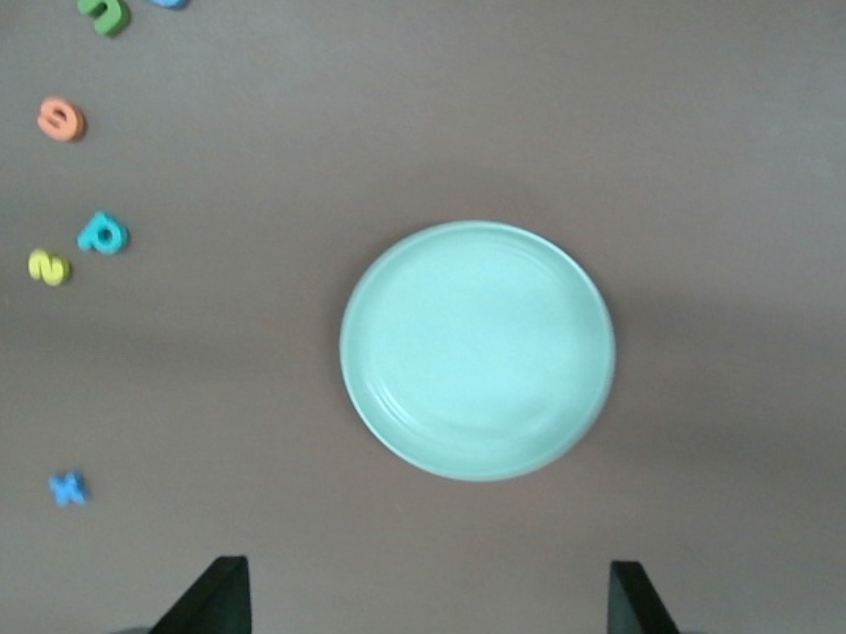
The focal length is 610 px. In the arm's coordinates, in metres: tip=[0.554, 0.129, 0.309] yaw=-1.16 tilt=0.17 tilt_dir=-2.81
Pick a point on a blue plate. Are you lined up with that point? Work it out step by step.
Blue plate: pixel (479, 340)
Where the gripper would land: (461, 314)
Offset right in the image: about 0.013 m
Offset up in the image: about -0.021 m
Image right, in the arm's axes = (cos(yaw), sin(yaw)) = (cos(-1.16), sin(-1.16)) = (0.399, -0.917)
Image up, in the arm's axes = (-sin(yaw), cos(yaw)) = (0.917, 0.399)
Move = offset right * image right + offset up * image up = 0.013 * (0.399, -0.917) + (-0.021) * (0.917, 0.399) = (-0.014, -0.020) m
Target = tip + move = (0.554, 0.129) + (-0.014, -0.020) = (0.540, 0.109) m
Distance to move = sqrt((-0.014)^2 + (-0.020)^2) = 0.024 m
Lined up (within 0.02 m)? 0.024 >= 0.02, so no
